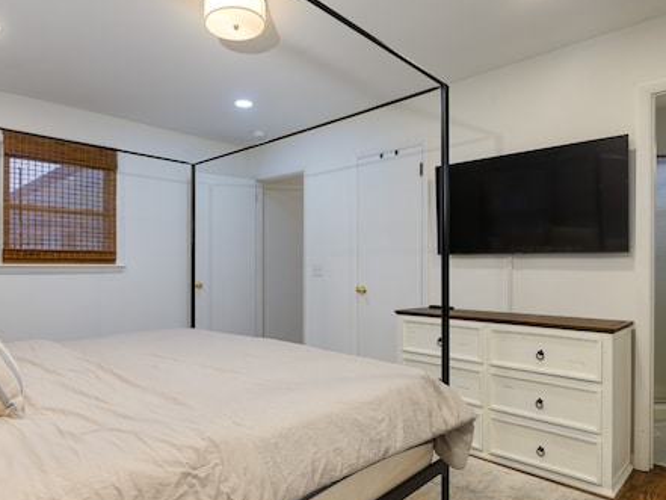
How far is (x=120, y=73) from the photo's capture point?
9.68 ft

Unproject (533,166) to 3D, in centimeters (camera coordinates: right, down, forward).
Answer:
(126, -53, 307)

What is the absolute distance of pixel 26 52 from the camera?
8.51 feet

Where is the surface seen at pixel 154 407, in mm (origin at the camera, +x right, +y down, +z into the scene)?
(-547, 481, 1302)

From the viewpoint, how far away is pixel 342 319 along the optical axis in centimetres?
416

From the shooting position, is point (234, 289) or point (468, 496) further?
point (234, 289)

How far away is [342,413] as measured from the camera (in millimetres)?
1386

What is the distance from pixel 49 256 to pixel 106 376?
2.27 metres

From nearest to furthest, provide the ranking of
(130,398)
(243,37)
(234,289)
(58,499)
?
(58,499) < (130,398) < (243,37) < (234,289)

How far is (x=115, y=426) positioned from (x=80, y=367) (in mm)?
766

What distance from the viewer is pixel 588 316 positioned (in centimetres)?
292

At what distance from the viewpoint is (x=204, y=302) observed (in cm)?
443

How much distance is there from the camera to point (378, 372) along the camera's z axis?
1.80 metres

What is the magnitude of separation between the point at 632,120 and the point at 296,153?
2.78m

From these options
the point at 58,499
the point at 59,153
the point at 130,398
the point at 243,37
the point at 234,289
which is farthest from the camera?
the point at 234,289

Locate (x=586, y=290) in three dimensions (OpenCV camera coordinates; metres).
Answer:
(1.52, 0.26, 2.93)

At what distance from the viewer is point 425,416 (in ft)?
5.54

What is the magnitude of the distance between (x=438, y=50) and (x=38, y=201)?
3.11 meters

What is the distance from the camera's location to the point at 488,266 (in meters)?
3.31

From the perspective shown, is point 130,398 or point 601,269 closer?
point 130,398

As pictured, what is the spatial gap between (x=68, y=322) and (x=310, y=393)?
2865 mm

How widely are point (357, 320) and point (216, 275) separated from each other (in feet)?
5.05
